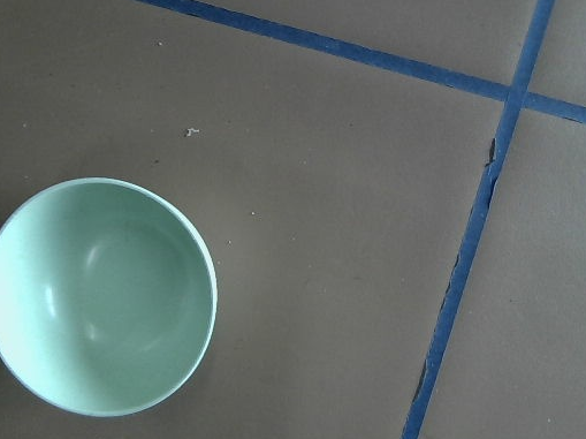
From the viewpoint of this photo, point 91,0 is 345 millimetres away.
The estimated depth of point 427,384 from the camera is 345 millimetres.
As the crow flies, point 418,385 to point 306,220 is 129 millimetres.
